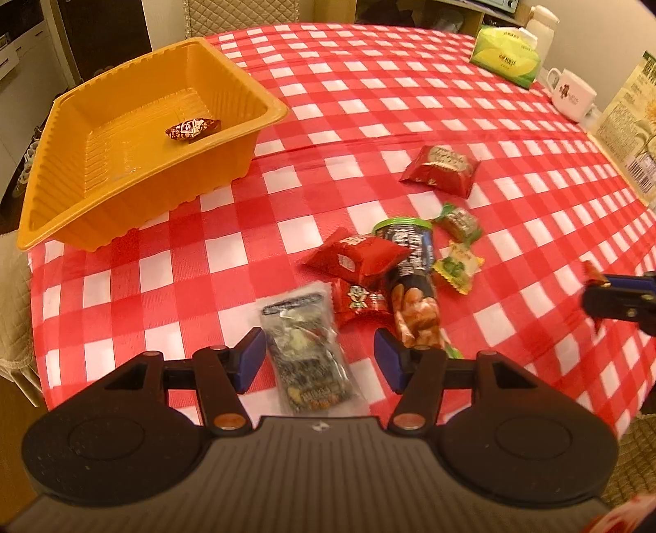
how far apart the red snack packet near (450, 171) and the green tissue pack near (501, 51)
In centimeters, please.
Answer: Roughly 43.2 centimeters.
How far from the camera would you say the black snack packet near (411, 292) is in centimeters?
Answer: Roughly 18.1 centimeters.
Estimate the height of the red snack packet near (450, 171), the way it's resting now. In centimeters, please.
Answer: Roughly 3.0 centimeters.
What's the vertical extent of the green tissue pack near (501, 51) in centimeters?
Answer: Roughly 8.9 centimeters.
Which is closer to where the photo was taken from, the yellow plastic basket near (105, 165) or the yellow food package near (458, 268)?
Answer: The yellow food package.
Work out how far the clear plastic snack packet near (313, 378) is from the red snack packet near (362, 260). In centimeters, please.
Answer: Roughly 7.2 centimeters.
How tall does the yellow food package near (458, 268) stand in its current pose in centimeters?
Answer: Roughly 1.5 centimeters.
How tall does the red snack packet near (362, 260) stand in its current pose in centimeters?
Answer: Roughly 3.6 centimeters.
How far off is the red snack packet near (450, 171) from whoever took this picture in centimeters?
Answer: Roughly 23.6 centimeters.
